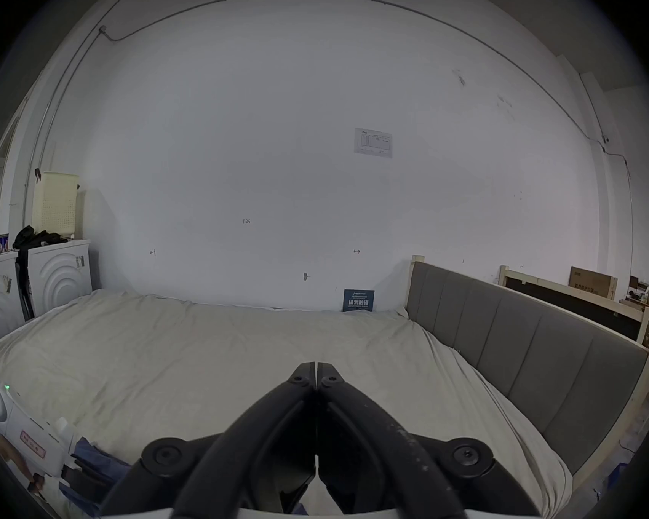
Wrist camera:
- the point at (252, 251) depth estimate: 1.13 m
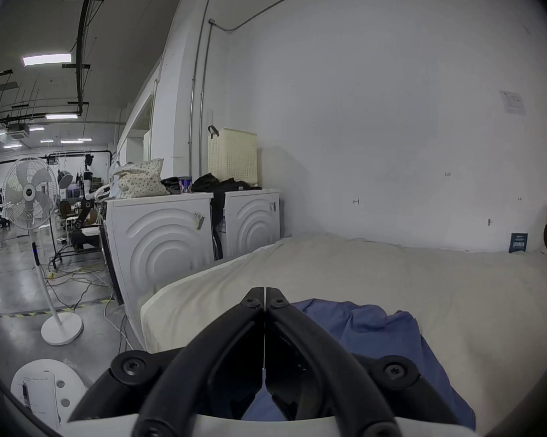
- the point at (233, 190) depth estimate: 1.19 m
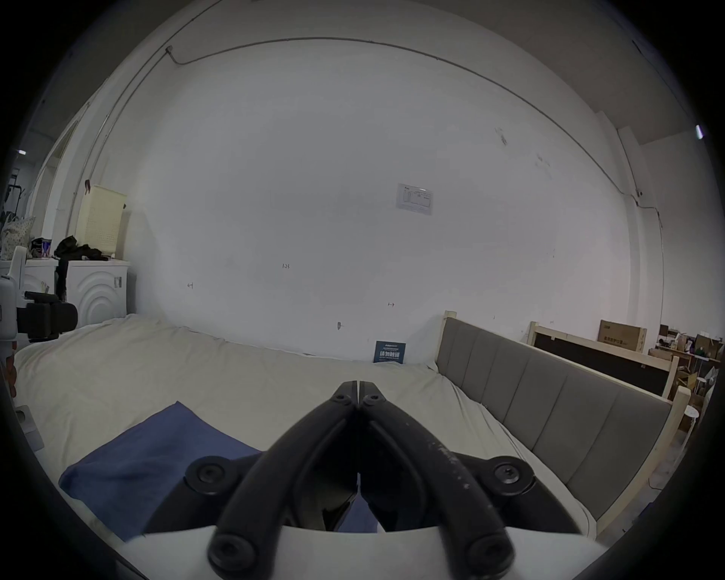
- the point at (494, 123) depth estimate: 1.20 m
